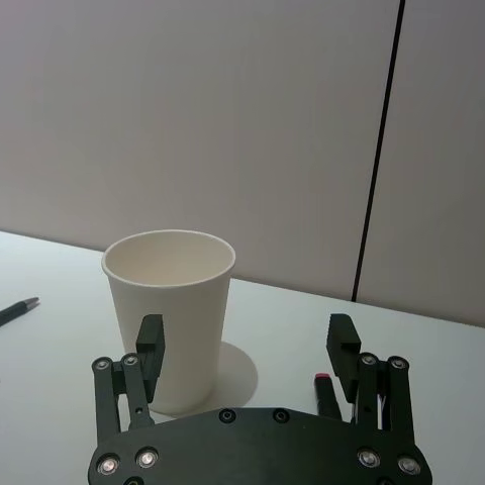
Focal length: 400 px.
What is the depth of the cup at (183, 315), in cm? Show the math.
Actual size ~ 12.8 cm
Edge pixels: (160, 231), (206, 397)
Size in pixels = sqrt((206 - 160)**2 + (397 - 231)**2) = 172 px
Distance from the camera = focal length * actual size / size in pixels = 400 * 12.8 / 172 = 29.8 cm
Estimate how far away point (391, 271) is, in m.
0.405
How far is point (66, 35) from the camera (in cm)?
43.5
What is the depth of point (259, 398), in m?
0.298
